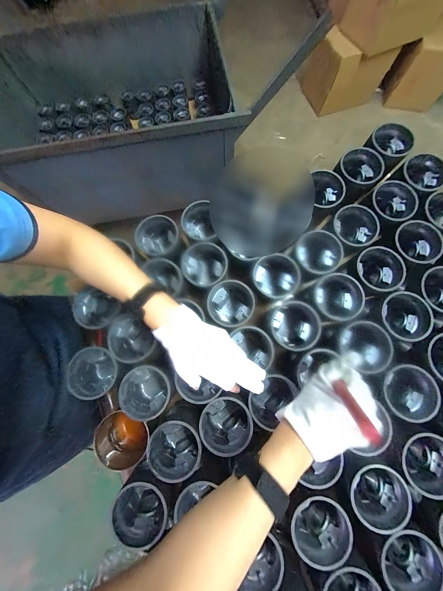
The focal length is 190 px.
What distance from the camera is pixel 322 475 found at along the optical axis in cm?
32.3

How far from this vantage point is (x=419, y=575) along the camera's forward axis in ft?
0.969

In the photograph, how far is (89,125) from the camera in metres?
1.154

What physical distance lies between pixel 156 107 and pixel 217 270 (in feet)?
4.544

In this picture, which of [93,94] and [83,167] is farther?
[93,94]

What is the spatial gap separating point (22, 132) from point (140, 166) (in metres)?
0.877

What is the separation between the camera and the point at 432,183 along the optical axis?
0.426 meters

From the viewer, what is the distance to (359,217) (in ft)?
1.330

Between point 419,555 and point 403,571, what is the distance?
3.5 centimetres

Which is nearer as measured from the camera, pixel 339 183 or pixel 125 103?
pixel 339 183

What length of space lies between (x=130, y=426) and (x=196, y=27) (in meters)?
1.881

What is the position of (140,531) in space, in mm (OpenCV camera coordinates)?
(-133, 390, 314)

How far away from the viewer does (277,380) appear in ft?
1.331

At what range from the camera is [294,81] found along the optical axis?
4.783 ft

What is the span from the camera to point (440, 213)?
1.371 ft

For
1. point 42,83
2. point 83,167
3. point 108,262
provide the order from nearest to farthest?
point 108,262 → point 83,167 → point 42,83

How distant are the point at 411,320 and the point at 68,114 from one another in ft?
6.170

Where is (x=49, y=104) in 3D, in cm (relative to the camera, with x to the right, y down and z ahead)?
(-102.8, -113.5, 113.2)

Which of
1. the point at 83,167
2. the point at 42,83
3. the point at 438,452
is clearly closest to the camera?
the point at 438,452

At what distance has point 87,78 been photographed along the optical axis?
1.134 metres

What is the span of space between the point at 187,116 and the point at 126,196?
24.46 inches

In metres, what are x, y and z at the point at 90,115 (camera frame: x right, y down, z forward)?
(-0.795, -1.094, 1.154)

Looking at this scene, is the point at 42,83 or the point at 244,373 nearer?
the point at 244,373
